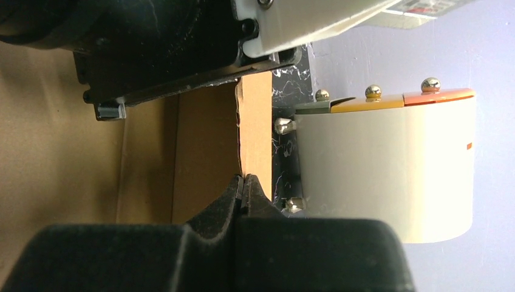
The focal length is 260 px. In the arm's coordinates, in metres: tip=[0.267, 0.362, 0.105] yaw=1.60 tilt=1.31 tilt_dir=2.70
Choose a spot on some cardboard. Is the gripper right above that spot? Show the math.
Cardboard: at (140, 170)
Where the gripper would land: (153, 182)
Gap right in the image ≈ -0.011 m
Gap up in the image ≈ 0.008 m
Image right, in the arm's axes = (cos(yaw), sin(yaw)) = (cos(1.60), sin(1.60)) = (-0.029, 1.000)
Image up, in the arm's axes = (-sin(yaw), cos(yaw)) = (-1.000, -0.029)
Move = gap right × image right + gap up × image up = -0.011 × (-0.029, 1.000) + 0.008 × (-1.000, -0.029) = (-0.008, -0.011) m
Target = tip + move = (0.267, 0.362) + (-0.008, -0.011) = (0.259, 0.351) m
Distance to move = √((-0.008)² + (-0.011)²) = 0.014 m
Lined up (within 0.02 m)? 0.014 < 0.02, so yes
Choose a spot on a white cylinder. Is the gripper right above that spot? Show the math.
White cylinder: at (387, 158)
Where the gripper would land: (153, 182)
Gap right in the image ≈ 0.203 m
Gap up in the image ≈ 0.029 m
Image right, in the arm's axes = (cos(yaw), sin(yaw)) = (cos(1.60), sin(1.60)) = (-0.029, 1.000)
Image up, in the arm's axes = (-sin(yaw), cos(yaw)) = (-1.000, -0.029)
Move = gap right × image right + gap up × image up = 0.203 × (-0.029, 1.000) + 0.029 × (-1.000, -0.029) = (-0.035, 0.202) m
Target = tip + move = (0.267, 0.362) + (-0.035, 0.202) = (0.232, 0.564) m
Distance to move = √((-0.035)² + 0.202²) = 0.205 m
Lined up (within 0.02 m)? 0.205 ≥ 0.02, so no
